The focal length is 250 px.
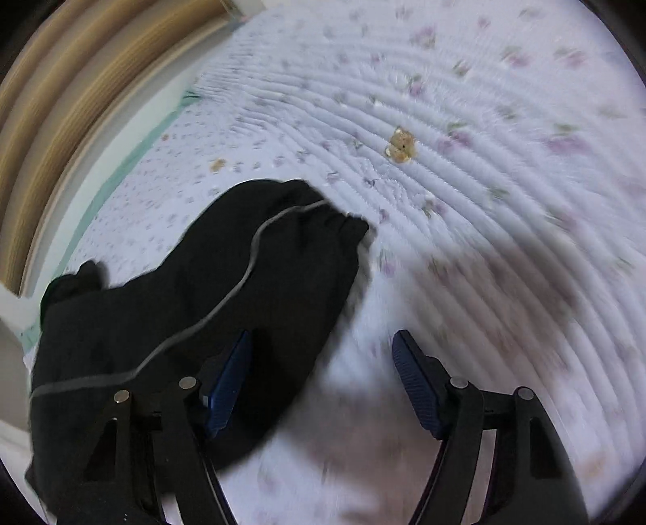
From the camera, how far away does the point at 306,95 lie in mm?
184

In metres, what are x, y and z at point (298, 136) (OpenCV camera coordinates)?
(-0.021, -0.120, 0.205)

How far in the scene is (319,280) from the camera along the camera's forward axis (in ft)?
0.390

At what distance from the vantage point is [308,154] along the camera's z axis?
194mm

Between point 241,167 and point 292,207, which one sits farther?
point 241,167

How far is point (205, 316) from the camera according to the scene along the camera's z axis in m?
0.126

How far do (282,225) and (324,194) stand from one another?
0.049 metres

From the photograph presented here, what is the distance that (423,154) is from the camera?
118 millimetres

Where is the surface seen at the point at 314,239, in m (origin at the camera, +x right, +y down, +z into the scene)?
(-0.004, -0.015, 0.132)

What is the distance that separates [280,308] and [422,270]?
0.241ft

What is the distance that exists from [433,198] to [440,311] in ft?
0.196

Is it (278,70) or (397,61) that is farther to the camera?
(278,70)

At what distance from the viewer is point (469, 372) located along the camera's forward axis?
0.090 meters

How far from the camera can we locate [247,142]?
273 millimetres

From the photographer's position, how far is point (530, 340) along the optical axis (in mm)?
81

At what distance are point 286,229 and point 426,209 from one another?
78 mm

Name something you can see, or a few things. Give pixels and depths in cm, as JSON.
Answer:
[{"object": "black sleeve", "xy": [202, 291], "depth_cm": 13.4}, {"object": "white quilted bedspread", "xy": [485, 161], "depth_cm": 9.1}]

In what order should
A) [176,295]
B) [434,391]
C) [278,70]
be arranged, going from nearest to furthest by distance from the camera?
[434,391] → [176,295] → [278,70]
